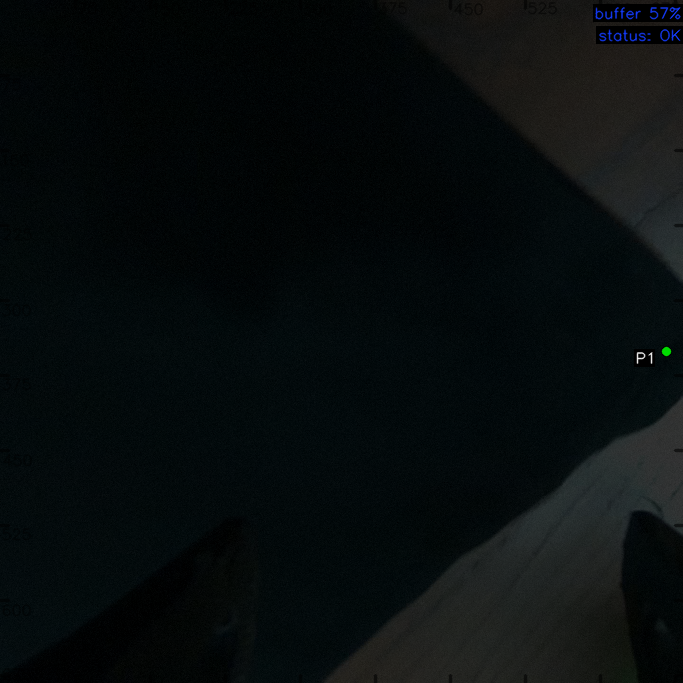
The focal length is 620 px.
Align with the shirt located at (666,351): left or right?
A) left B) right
B)
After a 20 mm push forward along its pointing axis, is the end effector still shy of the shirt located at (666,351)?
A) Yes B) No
A)
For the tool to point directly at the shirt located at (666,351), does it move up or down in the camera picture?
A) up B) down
A)
